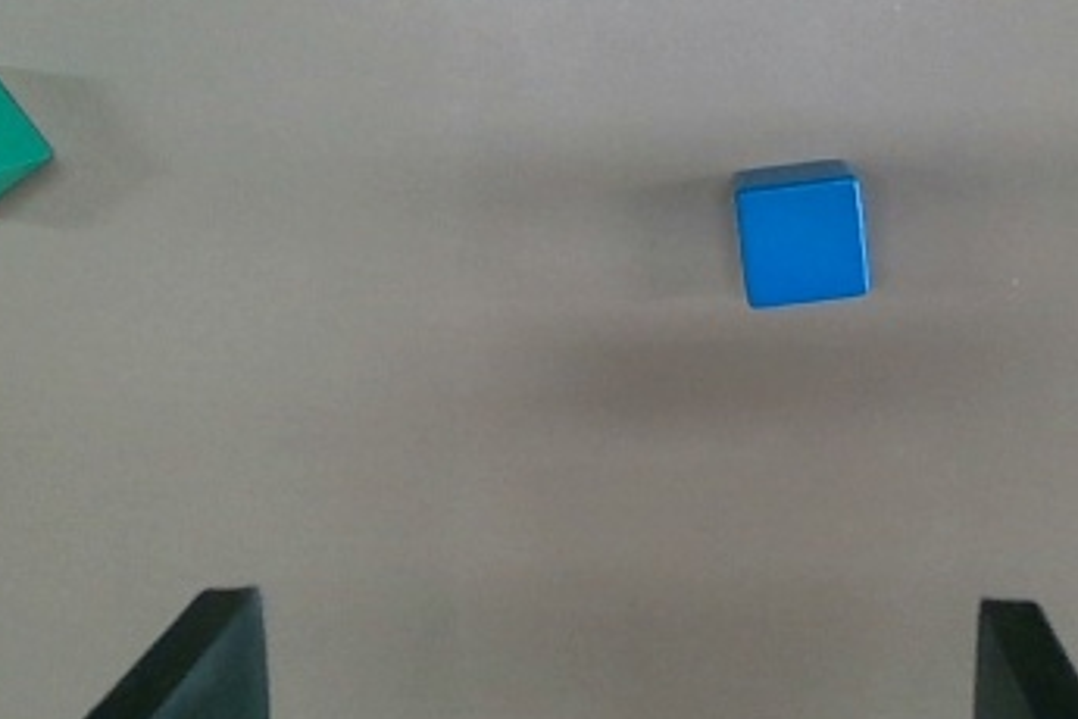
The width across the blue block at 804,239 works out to 4.8 centimetres.
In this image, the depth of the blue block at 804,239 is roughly 48.4 centimetres.
